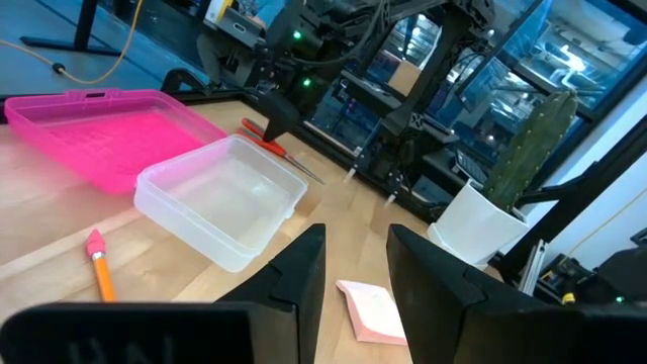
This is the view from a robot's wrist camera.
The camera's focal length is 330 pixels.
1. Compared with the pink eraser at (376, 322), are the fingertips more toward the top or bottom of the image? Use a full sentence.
The fingertips are nearer the top of the image than the pink eraser at (376, 322).
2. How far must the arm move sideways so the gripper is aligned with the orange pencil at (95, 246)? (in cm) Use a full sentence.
The left/right gap between the gripper fingers and the orange pencil at (95, 246) measures 19.7 cm left.
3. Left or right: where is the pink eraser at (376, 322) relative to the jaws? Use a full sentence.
The pink eraser at (376, 322) lies to the gripper's right.
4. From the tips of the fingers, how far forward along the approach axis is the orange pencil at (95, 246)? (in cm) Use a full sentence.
In the gripper's forward direction, the gap from the tips to the orange pencil at (95, 246) measures 13.2 cm.
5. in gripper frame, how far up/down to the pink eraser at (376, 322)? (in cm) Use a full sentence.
The TCP, moving up or down in gripper coordinates to center on the pink eraser at (376, 322), needs to go 20.4 cm down.
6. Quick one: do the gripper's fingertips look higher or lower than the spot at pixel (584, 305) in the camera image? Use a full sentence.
In the camera image, the gripper's fingertips appear higher than the spot at pixel (584, 305).
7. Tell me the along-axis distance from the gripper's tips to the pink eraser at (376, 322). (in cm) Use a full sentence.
The pink eraser at (376, 322) lies ahead of the gripper tips, along the gripper axis, by 18.4 cm.
